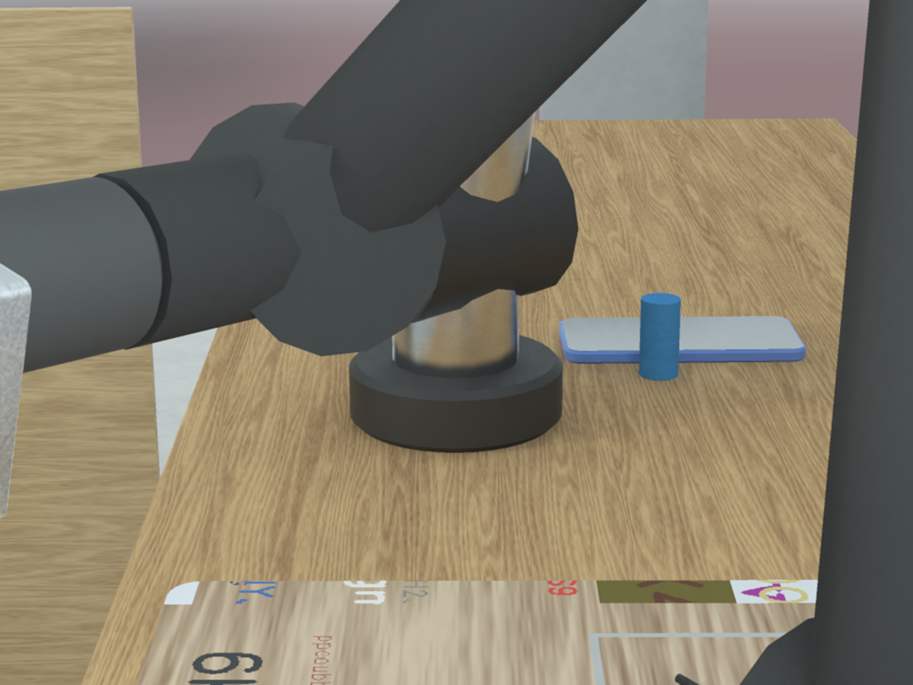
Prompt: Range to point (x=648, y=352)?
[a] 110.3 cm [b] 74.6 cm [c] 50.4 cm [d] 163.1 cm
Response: a

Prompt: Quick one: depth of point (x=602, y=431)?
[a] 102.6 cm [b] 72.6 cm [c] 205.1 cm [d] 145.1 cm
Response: a

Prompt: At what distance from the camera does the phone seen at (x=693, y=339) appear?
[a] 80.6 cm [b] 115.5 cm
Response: b

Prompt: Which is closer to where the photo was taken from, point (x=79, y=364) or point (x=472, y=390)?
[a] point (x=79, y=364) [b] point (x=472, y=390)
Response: b

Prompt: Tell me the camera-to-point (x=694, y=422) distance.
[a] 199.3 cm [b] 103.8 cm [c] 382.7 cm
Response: b

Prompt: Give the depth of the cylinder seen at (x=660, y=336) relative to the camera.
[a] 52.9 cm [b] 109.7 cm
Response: b

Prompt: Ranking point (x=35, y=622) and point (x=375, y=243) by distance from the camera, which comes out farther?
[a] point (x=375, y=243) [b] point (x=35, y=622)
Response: b

